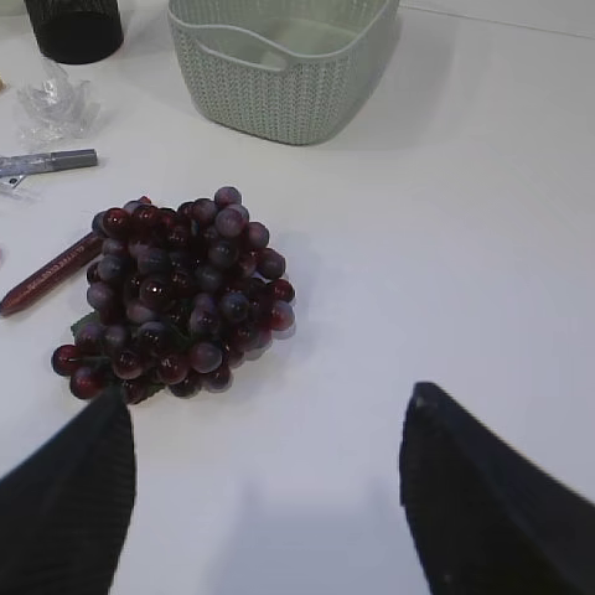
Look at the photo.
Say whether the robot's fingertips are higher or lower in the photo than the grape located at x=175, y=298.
lower
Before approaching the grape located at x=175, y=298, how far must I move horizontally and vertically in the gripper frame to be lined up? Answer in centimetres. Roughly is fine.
5 centimetres left, 8 centimetres down
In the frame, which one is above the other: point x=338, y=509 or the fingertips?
the fingertips
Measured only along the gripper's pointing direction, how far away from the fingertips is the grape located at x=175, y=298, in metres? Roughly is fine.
0.21 metres
